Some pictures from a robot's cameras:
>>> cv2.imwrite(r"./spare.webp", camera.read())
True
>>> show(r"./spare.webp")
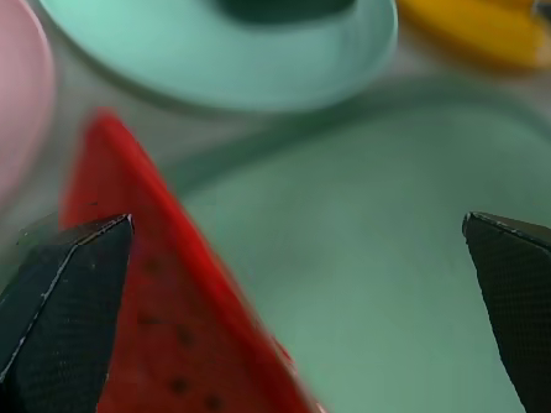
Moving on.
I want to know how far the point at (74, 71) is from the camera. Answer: 21.4 centimetres
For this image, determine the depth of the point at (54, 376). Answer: 6.6 centimetres
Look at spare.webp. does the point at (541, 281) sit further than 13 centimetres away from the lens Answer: Nope
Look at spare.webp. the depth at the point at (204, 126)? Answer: 22.1 centimetres
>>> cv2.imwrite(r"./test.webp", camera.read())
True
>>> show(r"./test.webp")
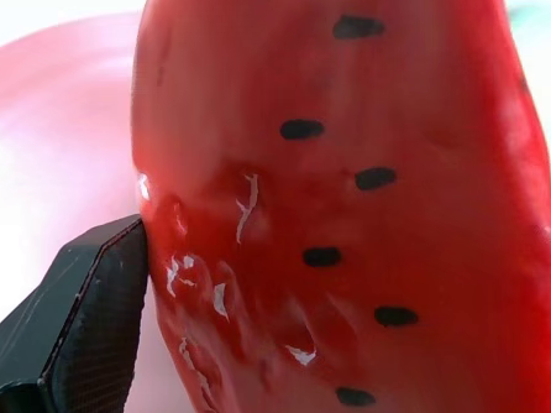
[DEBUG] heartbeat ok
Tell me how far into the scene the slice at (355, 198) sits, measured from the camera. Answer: 6.0 centimetres
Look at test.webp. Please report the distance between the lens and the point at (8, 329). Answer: 6.4 centimetres
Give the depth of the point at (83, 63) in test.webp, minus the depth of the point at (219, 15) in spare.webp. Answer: -7.4 centimetres
